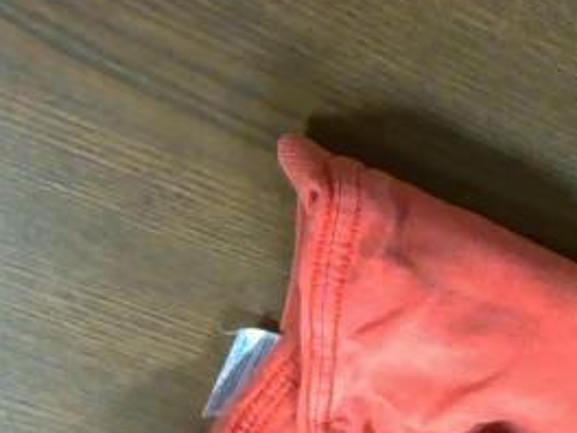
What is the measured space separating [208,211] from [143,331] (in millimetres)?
44

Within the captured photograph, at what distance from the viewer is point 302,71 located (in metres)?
0.20

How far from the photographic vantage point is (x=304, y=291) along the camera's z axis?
196mm

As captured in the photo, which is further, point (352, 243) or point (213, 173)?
point (213, 173)

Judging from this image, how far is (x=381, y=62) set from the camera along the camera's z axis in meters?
0.20

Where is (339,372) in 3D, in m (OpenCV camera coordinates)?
(0.015, 0.045, 0.205)

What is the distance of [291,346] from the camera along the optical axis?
0.698 feet

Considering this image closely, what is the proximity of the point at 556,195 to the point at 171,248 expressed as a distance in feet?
0.38

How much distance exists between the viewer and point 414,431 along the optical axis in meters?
0.21

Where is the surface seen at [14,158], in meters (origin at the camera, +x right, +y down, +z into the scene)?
(-0.072, -0.015, 0.216)

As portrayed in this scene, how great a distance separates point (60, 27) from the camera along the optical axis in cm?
20.5

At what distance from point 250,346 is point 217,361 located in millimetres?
12

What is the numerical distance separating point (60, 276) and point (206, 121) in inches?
2.52

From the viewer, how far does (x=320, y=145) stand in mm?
208

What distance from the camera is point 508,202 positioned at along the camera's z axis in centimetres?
20.9

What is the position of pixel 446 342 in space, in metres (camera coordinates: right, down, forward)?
(0.044, 0.035, 0.196)

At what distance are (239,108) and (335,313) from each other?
63 mm

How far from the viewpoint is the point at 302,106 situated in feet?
0.68

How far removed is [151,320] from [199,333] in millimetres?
15

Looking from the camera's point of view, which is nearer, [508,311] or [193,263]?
[508,311]

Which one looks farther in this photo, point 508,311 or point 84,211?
point 84,211
